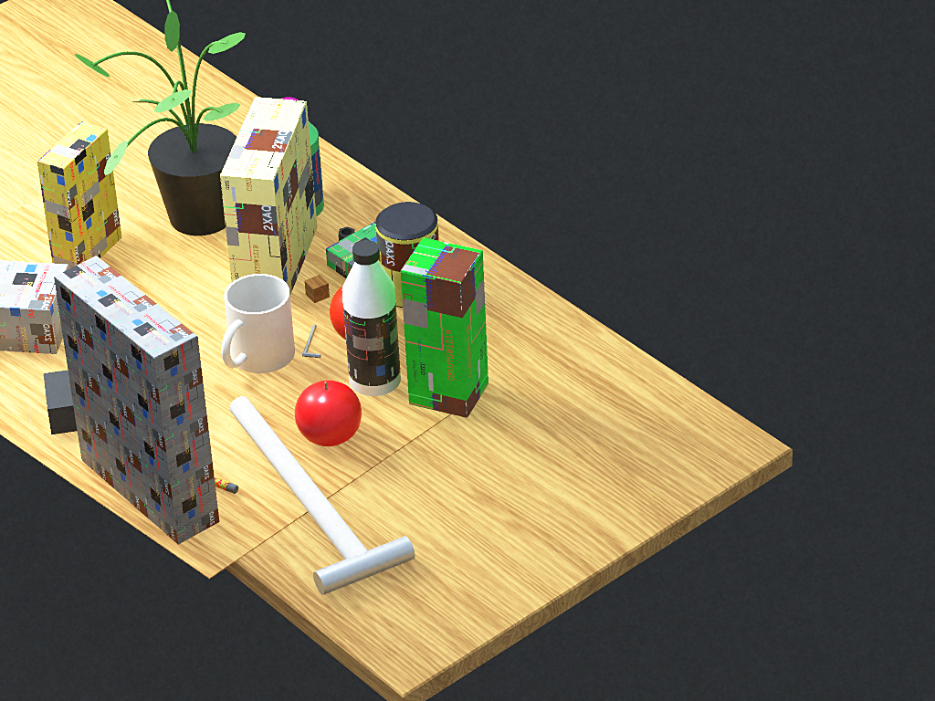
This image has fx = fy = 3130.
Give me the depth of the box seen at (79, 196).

Around 3.77 m.

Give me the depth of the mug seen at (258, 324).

Around 3.62 m.

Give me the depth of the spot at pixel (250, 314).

Around 3.62 m.

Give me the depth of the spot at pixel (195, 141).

Around 3.84 m.

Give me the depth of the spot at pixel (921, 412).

Around 4.96 m.

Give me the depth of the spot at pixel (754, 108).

Around 5.63 m.

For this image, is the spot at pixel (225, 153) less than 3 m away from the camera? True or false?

False.

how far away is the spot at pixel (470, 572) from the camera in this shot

Around 3.39 m.

